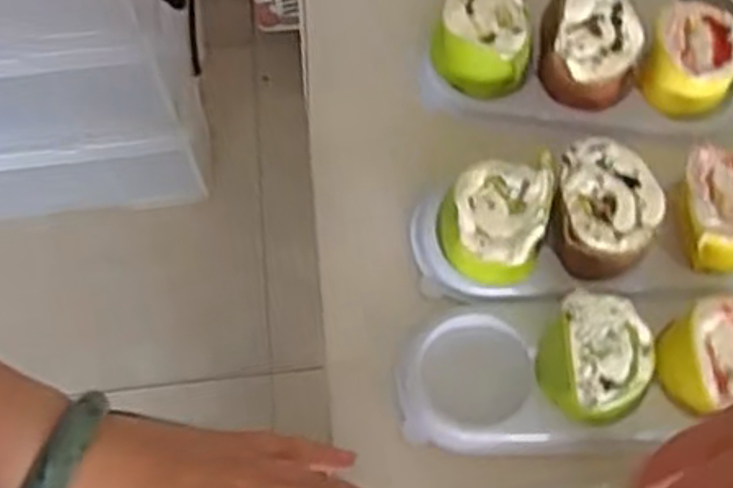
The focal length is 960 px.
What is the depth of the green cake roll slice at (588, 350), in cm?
51.1
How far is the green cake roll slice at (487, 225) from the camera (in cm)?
54.2
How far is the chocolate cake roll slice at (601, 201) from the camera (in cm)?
54.9
